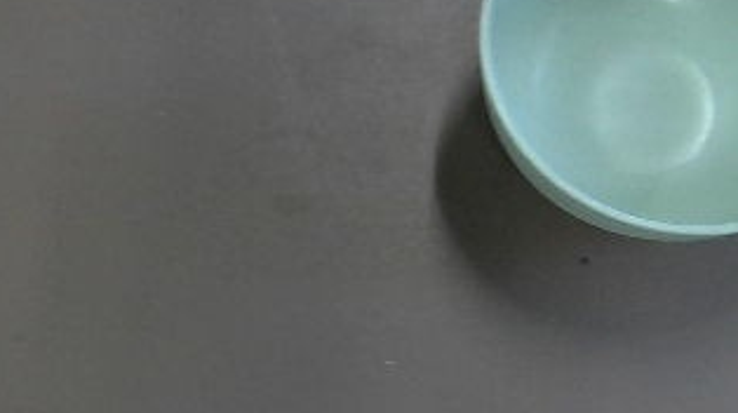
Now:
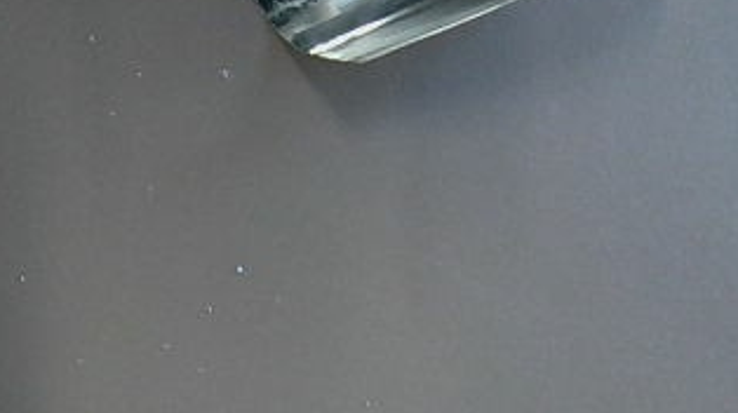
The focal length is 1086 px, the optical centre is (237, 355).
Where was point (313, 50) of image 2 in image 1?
out of view
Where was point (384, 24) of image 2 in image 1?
out of view
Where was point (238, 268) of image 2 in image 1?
out of view
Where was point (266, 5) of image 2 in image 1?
out of view
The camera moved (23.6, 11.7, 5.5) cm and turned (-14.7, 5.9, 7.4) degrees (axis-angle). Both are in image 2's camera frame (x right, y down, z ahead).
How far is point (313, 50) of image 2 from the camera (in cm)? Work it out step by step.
Same point in image 1: out of view, so can't triangulate
Depth: about 34.3 cm
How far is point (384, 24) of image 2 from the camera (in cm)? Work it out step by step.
Same point in image 1: out of view, so can't triangulate
Depth: about 33.5 cm
